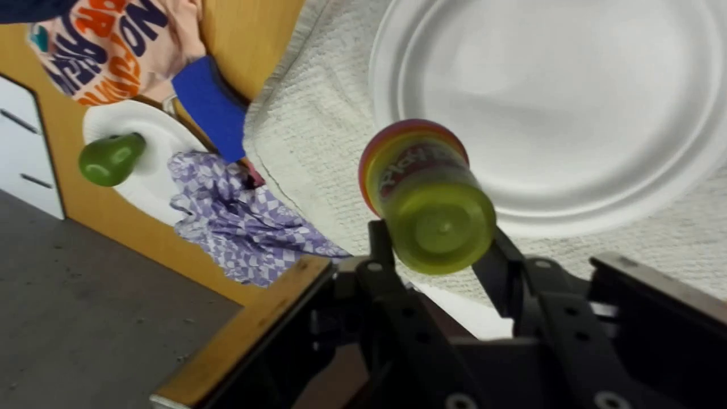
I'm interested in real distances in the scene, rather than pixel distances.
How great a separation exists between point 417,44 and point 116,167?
18.71 inches

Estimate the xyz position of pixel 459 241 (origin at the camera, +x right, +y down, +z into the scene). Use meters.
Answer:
(0.033, 0.013, 0.142)

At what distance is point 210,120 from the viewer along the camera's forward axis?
1.480 ft

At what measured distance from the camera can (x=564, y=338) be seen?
0.087 m

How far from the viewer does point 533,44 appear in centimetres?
20.0

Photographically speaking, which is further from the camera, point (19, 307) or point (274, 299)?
point (19, 307)

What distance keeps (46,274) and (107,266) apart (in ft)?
0.282

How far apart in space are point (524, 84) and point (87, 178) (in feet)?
1.796

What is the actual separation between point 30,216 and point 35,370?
10.67 inches

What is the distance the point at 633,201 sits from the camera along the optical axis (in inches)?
8.86

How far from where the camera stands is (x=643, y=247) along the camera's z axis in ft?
0.832

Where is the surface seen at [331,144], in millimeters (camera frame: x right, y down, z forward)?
(-20, -38, 264)

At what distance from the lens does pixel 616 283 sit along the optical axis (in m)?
0.115

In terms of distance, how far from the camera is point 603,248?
26.2cm

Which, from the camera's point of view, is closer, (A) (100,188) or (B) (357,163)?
(B) (357,163)

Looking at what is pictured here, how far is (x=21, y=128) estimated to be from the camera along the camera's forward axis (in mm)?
602

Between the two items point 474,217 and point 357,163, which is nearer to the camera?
point 474,217

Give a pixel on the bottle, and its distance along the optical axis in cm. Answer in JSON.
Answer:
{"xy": [427, 195], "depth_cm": 13.5}
